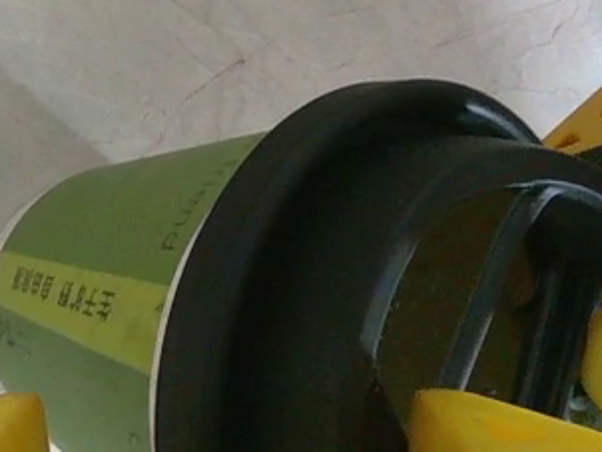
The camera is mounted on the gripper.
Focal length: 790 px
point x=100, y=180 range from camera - 0.163 m
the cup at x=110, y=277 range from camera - 0.126 m
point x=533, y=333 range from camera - 0.124 m
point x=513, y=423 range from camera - 0.085 m
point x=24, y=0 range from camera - 0.180 m
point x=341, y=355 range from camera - 0.089 m
